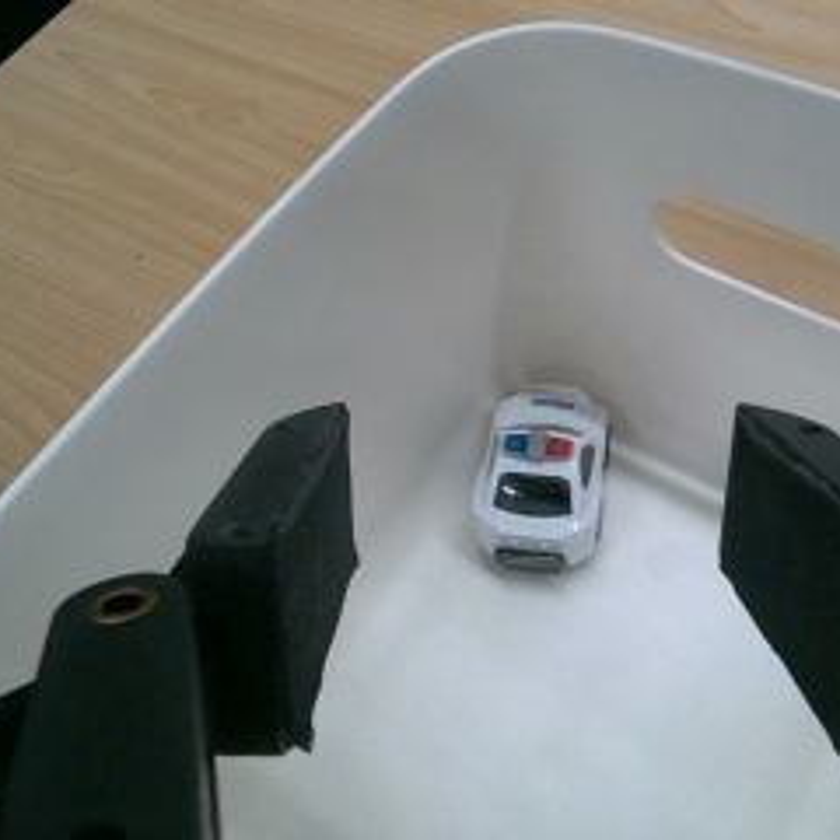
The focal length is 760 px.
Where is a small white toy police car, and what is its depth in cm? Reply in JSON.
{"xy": [540, 481], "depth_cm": 23.0}
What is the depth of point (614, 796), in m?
0.223
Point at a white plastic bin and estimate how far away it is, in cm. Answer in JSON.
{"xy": [554, 708], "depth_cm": 23.5}
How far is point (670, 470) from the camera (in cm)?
26.4
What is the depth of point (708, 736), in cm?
22.6
